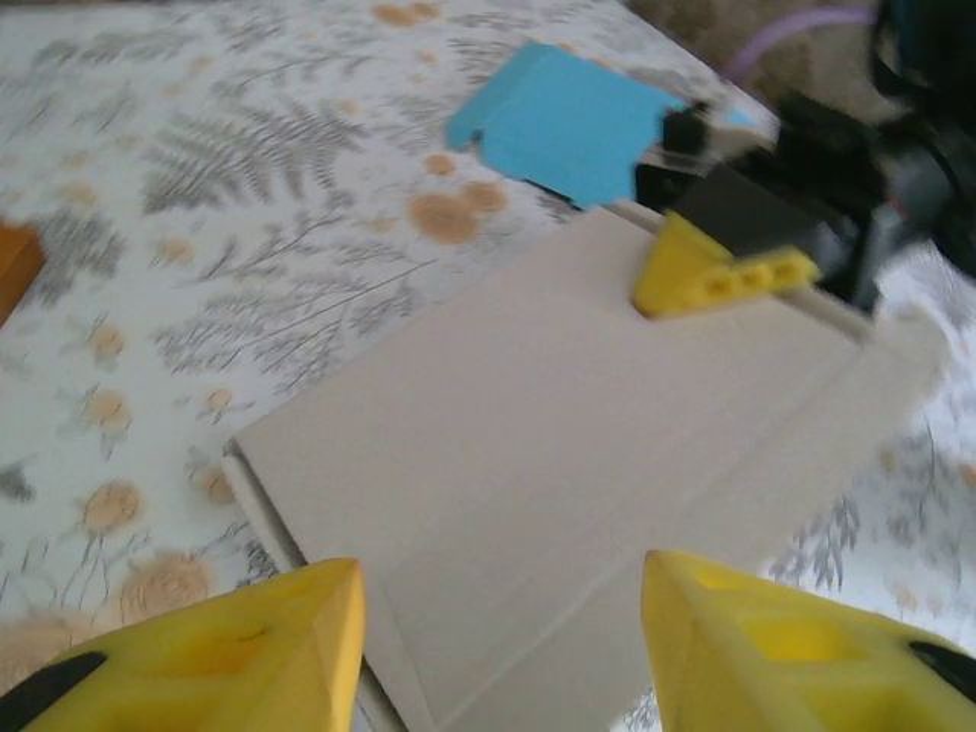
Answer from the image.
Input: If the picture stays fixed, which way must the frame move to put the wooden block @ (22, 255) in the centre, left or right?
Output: left
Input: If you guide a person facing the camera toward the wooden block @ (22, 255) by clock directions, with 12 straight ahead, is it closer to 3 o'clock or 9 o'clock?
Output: 3 o'clock
